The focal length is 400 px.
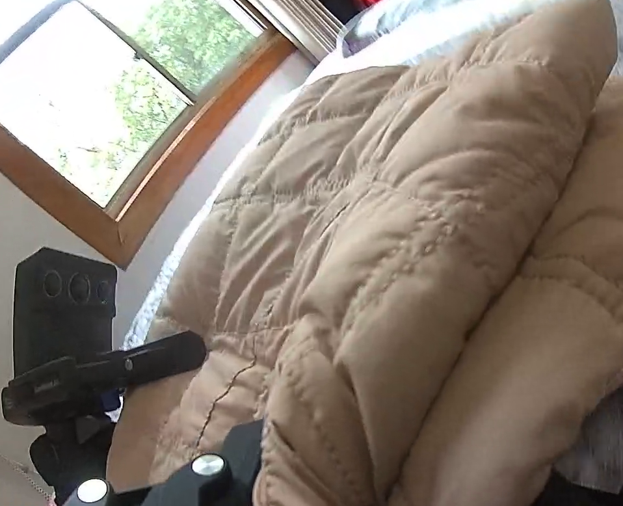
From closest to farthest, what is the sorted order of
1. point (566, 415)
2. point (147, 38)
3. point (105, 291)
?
1. point (566, 415)
2. point (105, 291)
3. point (147, 38)

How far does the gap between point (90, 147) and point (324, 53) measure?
123.8cm

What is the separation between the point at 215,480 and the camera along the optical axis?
0.073 meters

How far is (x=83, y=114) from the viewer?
55.32 inches

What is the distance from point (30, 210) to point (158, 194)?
0.530 meters

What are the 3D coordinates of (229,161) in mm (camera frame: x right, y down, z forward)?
(-360, -399, 1691)

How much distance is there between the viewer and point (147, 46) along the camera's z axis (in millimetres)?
1601

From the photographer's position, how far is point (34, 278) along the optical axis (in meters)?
0.190

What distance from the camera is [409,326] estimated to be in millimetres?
66

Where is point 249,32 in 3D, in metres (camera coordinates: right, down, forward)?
(-0.380, -1.237, 1.980)

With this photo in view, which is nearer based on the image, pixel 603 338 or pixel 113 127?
pixel 603 338

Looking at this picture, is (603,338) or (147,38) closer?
(603,338)

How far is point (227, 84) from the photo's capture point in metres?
1.735

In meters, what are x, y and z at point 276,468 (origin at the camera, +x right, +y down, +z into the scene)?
(-0.007, 0.039, 0.066)

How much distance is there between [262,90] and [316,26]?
0.484m

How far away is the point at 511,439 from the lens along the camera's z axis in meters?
0.055

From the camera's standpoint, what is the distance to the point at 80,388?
15.6 cm

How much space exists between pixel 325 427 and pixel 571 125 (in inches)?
3.27

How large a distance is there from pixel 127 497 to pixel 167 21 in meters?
2.124

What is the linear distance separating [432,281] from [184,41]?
6.834 feet

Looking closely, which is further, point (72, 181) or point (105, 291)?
point (72, 181)

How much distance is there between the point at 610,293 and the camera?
2.39 inches

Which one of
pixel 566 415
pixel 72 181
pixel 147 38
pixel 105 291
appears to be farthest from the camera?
pixel 147 38
